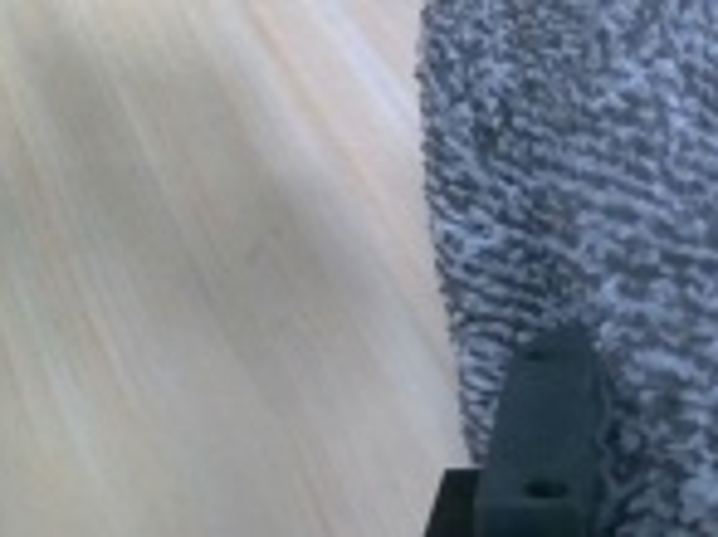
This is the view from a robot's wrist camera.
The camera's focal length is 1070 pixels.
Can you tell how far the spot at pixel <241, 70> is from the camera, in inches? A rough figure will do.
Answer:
8 in
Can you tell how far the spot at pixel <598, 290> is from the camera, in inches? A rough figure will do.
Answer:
3 in
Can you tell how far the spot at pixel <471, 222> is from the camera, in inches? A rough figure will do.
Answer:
4 in
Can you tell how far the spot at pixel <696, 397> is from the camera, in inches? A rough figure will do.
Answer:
3 in
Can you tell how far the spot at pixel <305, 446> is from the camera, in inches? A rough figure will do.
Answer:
6 in
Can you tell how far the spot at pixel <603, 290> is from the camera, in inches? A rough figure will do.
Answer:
3 in
